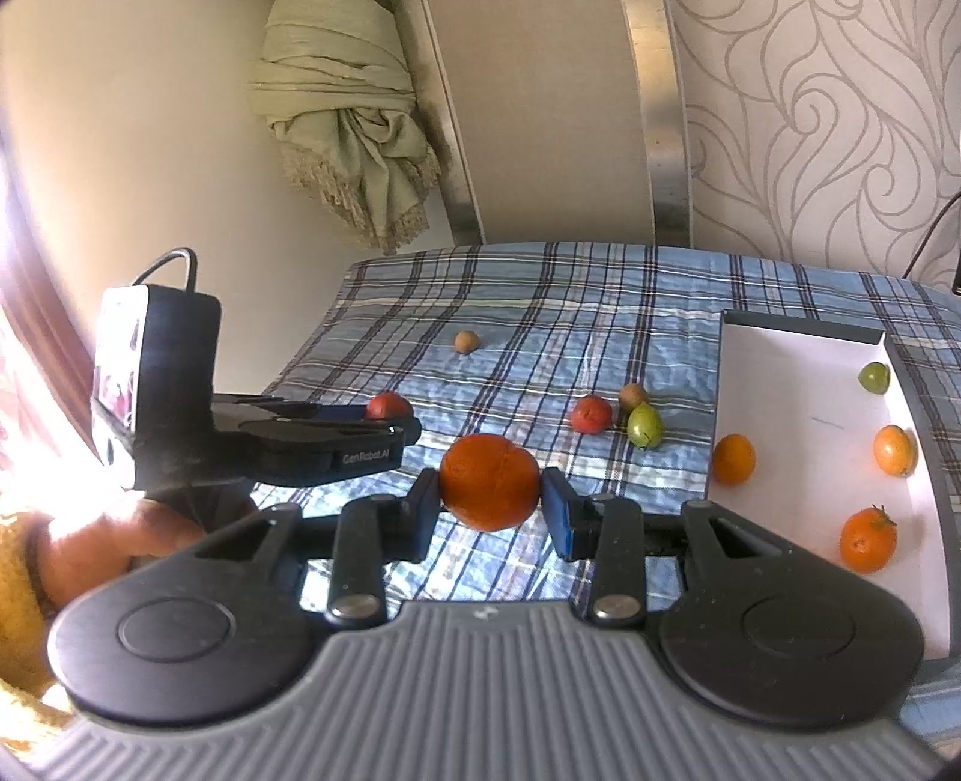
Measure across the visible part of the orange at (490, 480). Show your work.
Actual size ≈ 2.9 cm
Endpoints: (490, 434), (490, 532)
Apparent size = 532 - 434 = 98 px
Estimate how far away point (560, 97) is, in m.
0.53
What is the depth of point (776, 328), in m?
0.34
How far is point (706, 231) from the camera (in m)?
0.61
